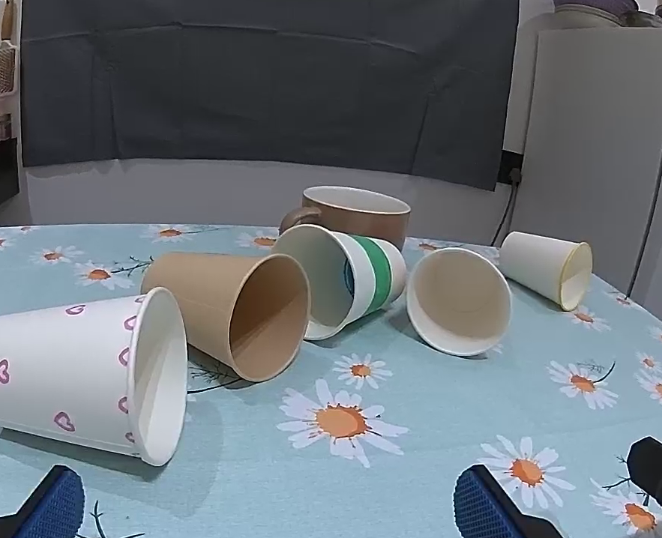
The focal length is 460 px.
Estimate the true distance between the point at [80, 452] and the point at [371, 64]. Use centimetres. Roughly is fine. About 101 cm
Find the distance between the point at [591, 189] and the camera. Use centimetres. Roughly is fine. About 91 cm
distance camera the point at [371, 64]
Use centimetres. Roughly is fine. About 99 cm
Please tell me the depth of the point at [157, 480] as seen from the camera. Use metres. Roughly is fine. About 0.17 m
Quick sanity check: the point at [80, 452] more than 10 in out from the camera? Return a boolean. False
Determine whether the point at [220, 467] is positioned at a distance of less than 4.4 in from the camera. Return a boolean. False
